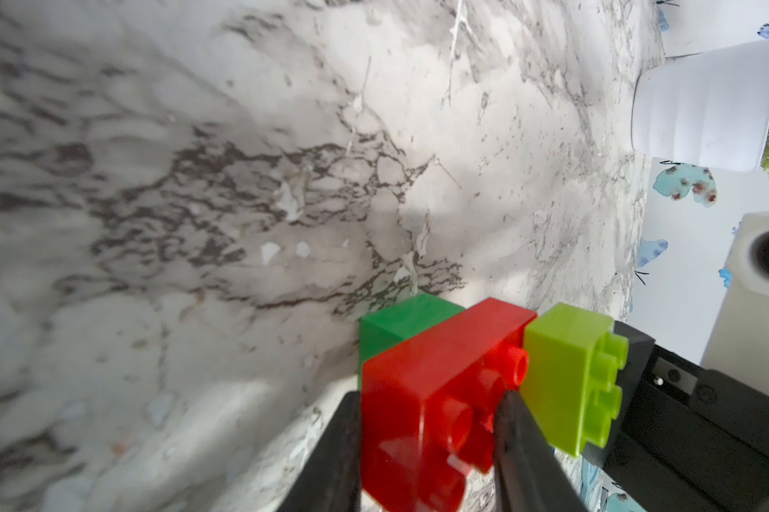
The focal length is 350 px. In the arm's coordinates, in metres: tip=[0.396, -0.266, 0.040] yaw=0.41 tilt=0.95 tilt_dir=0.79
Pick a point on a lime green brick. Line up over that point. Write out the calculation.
Lime green brick: pixel (567, 376)
Spot straight below the gripper: (356, 368)
Offset right in the picture: about 0.021 m
Offset up in the picture: about 0.010 m (measured in the arm's xy plane; from this camera angle, the point appears below the landing spot)
Picture right, in the arm's axes = (cos(yaw), sin(yaw)) = (cos(0.41), sin(0.41)) = (0.917, 0.399)
Picture up, in the arm's axes = (-sin(yaw), cos(yaw)) = (-0.399, 0.917)
Move = offset right * picture right + offset up * picture up = 0.021 * (0.917, 0.399) + 0.010 * (-0.399, 0.917) = (0.015, 0.018) m
Goal = tip + move = (0.396, -0.266) + (0.015, 0.018) = (0.411, -0.248) m
Distance to move = sqrt(0.015^2 + 0.018^2) = 0.023 m
Lined up to begin with (within 0.02 m)? 0.023 >= 0.02, so no
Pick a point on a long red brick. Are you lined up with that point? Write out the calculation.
Long red brick: pixel (437, 376)
Spot straight below the gripper: (356, 368)
Offset right in the picture: about -0.011 m (measured in the arm's xy plane; from this camera angle, the point appears right of the landing spot)
Offset up in the picture: about 0.019 m (measured in the arm's xy plane; from this camera angle, the point appears below the landing spot)
Picture right, in the arm's axes = (cos(yaw), sin(yaw)) = (cos(0.41), sin(0.41)) = (0.917, 0.399)
Picture up, in the arm's axes = (-sin(yaw), cos(yaw)) = (-0.399, 0.917)
Move = offset right * picture right + offset up * picture up = -0.011 * (0.917, 0.399) + 0.019 * (-0.399, 0.917) = (-0.018, 0.013) m
Goal = tip + move = (0.396, -0.266) + (-0.018, 0.013) = (0.378, -0.253) m
Distance to move = sqrt((-0.018)^2 + 0.013^2) = 0.022 m
Lined up (within 0.02 m)? 0.022 >= 0.02, so no
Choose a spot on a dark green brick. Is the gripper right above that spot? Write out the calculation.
Dark green brick: pixel (399, 326)
Spot straight below the gripper: (356, 368)
Offset right in the picture: about 0.003 m
Offset up in the picture: about 0.016 m
Picture right, in the arm's axes = (cos(yaw), sin(yaw)) = (cos(0.41), sin(0.41)) = (0.917, 0.399)
Picture up, in the arm's axes = (-sin(yaw), cos(yaw)) = (-0.399, 0.917)
Move = offset right * picture right + offset up * picture up = 0.003 * (0.917, 0.399) + 0.016 * (-0.399, 0.917) = (-0.004, 0.016) m
Goal = tip + move = (0.396, -0.266) + (-0.004, 0.016) = (0.392, -0.250) m
Distance to move = sqrt((-0.004)^2 + 0.016^2) = 0.016 m
Lined up (within 0.02 m)? 0.016 < 0.02, so yes
